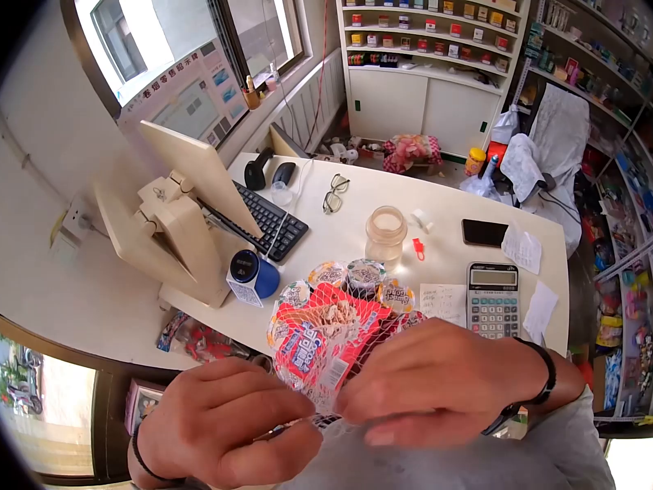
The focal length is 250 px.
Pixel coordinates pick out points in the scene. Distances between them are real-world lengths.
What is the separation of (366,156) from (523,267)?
1.775m

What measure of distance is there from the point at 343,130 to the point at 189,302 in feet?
6.486

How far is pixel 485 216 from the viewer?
0.610 m

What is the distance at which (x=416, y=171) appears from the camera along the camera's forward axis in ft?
6.502

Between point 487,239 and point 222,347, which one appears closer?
point 487,239

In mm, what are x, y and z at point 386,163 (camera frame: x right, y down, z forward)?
(464, -650, 1890)

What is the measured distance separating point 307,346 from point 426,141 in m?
1.971

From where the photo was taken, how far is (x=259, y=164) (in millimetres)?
766

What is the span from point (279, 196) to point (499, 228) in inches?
25.57

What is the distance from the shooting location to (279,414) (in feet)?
0.382

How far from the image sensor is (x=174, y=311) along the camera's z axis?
816 mm

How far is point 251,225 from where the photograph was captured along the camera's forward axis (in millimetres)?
464

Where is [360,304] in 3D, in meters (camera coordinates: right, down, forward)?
(0.035, 0.063, 0.260)

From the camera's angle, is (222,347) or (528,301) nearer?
(528,301)

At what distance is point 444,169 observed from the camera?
2074mm

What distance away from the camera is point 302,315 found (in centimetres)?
26.9

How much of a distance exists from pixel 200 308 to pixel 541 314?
2.978 feet

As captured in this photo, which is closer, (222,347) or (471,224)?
(471,224)

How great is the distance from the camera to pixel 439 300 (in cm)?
52.8

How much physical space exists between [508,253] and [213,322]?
81.8cm

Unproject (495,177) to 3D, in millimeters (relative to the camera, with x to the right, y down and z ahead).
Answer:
(1409, -585, 1723)

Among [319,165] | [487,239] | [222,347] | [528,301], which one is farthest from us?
[222,347]

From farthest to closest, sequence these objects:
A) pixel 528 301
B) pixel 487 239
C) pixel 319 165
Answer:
pixel 319 165, pixel 487 239, pixel 528 301
